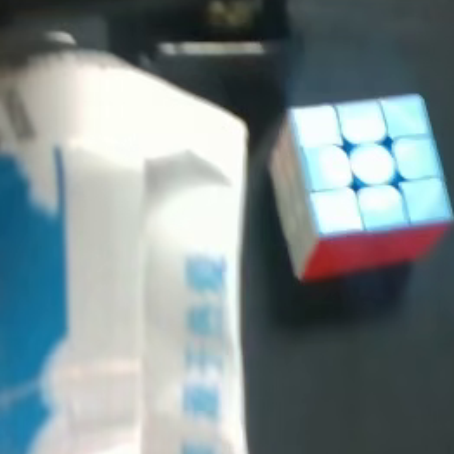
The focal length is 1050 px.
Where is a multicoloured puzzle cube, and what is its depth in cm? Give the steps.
Position in the image: (361, 191)
Opposite edges: (275, 199), (439, 167)
Size in pixels = sqrt((439 - 275)^2 + (199 - 167)^2) = 167 px
Actual size ≈ 7.2 cm
Depth = focal length * actual size / size in pixels = 1050 * 7.2 / 167 = 45.3 cm
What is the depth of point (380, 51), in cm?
50.6
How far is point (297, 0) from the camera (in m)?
0.503
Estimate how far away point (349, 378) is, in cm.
45.5
